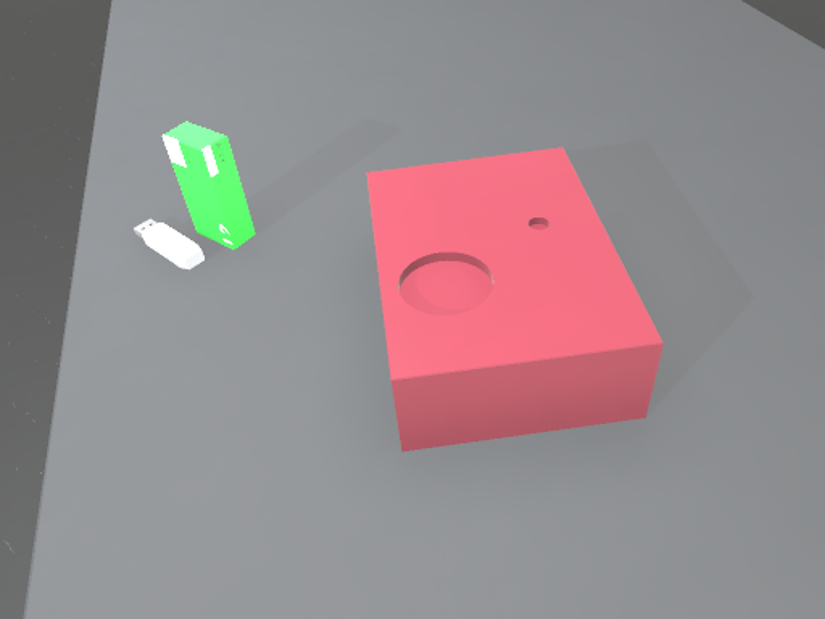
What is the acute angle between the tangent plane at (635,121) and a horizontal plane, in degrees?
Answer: 0
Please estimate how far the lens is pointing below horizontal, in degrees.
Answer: 44
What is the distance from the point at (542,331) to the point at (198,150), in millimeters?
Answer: 201
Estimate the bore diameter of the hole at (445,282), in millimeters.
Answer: 41
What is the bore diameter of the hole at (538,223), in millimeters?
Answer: 10
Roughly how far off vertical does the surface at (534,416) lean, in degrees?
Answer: 0
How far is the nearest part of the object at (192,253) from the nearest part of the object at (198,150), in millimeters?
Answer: 11
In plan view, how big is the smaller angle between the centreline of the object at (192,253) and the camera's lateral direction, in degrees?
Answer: 42
